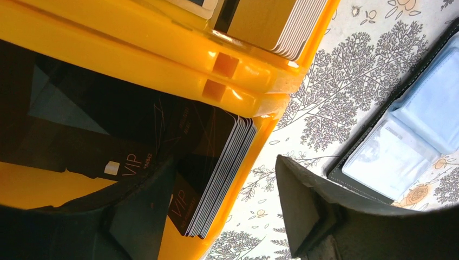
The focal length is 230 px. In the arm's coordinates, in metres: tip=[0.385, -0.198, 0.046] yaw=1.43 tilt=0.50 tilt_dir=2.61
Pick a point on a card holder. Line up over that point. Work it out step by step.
Card holder: pixel (336, 176)
Spot straight below the gripper: (227, 161)
Offset right in the image: about 0.108 m
Offset up in the image: about -0.045 m
Image right, in the arm's axes = (cos(yaw), sin(yaw)) = (cos(1.43), sin(1.43)) = (0.140, 0.990)
Image up, in the arm's axes = (-sin(yaw), cos(yaw)) = (-0.990, 0.140)
Move = offset right * image right + offset up * image up = 0.108 * (0.140, 0.990) + (-0.045) * (-0.990, 0.140) = (0.060, 0.101) m
New position = tip + move = (0.385, -0.198) + (0.060, 0.101) = (0.445, -0.097) m
Length of the move = sqrt(0.060^2 + 0.101^2) = 0.117 m
Lined up before moving (within 0.02 m)? 0.117 >= 0.02, so no
